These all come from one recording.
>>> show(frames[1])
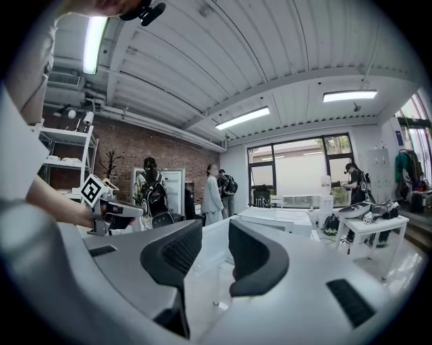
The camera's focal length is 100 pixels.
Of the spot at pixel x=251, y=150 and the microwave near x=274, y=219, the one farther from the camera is the spot at pixel x=251, y=150.
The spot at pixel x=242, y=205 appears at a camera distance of 3.62 m.
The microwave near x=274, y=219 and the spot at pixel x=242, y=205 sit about 3.33 m from each other.
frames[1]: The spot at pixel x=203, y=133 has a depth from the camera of 3.38 m.
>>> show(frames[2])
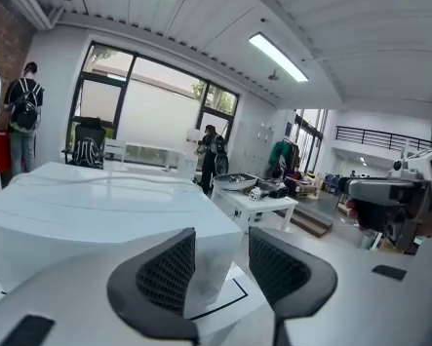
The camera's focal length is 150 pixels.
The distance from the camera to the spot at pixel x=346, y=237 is 2.31 m.
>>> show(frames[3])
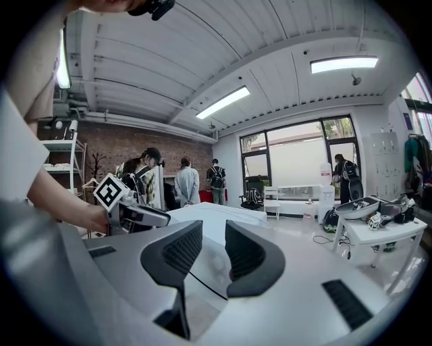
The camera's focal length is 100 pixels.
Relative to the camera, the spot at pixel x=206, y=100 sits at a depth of 2.06 m.
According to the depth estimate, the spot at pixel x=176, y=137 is 3.04 m from the camera.
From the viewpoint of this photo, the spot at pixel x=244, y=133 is 3.39 m away.
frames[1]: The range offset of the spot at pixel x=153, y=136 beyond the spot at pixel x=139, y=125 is 0.46 m.
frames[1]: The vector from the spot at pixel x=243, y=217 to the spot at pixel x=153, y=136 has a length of 2.72 m.
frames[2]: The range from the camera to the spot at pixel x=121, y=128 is 2.59 m.
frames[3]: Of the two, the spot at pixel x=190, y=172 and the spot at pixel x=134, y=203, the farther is the spot at pixel x=190, y=172.
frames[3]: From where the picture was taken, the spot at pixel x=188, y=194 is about 1.53 m away.
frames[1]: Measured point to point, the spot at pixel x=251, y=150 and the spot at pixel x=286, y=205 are 2.37 m apart.
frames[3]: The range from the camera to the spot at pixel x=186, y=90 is 1.68 m.
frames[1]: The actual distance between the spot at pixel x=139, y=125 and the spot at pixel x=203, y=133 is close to 2.00 m.
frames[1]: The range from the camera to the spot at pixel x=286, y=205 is 2.88 m.
